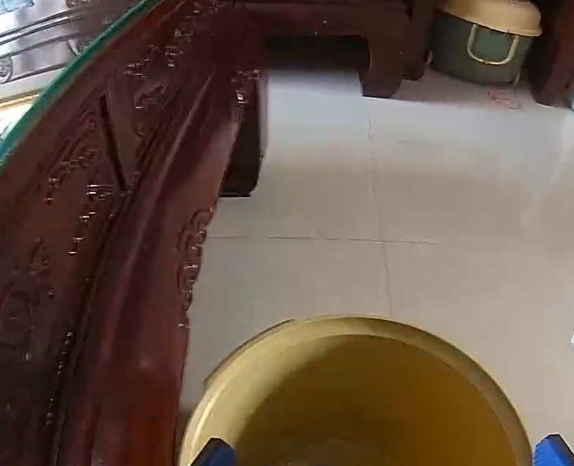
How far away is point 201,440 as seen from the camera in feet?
1.001

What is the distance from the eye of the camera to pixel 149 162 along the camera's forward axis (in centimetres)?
35.5

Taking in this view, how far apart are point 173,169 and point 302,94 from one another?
0.856 meters

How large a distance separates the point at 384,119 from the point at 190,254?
0.834m

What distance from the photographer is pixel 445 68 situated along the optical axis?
1.271 meters

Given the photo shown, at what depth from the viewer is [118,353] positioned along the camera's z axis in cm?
26.3

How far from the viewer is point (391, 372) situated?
395 mm

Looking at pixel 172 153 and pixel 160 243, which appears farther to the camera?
pixel 172 153

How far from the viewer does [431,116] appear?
3.666ft

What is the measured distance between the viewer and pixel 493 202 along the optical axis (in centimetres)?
88.7

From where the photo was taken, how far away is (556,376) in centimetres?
59.7

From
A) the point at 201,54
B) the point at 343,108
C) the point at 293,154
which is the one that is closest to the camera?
the point at 201,54

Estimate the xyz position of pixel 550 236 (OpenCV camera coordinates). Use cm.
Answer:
(56.2, -1.3, 82.2)

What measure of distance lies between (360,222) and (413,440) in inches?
18.59

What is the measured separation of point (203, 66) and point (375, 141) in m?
0.624

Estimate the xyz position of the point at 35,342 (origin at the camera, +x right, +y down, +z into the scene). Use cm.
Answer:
(-13.3, 4.7, 19.4)

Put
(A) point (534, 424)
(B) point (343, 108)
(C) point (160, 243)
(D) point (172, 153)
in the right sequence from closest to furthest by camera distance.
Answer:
(C) point (160, 243) < (D) point (172, 153) < (A) point (534, 424) < (B) point (343, 108)

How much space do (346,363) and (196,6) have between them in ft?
1.334

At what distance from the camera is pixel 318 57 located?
1318 millimetres

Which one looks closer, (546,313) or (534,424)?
(534,424)

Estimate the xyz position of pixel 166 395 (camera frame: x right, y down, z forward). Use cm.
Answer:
(-9.6, 11.7, 30.5)

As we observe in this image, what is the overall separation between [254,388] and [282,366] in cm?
3.3

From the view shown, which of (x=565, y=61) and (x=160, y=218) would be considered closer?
(x=160, y=218)
